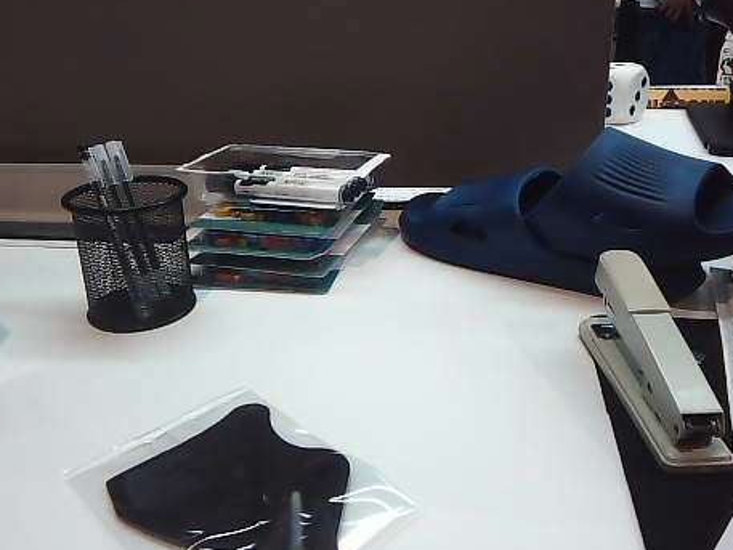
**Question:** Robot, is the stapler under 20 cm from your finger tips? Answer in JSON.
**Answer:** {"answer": false}

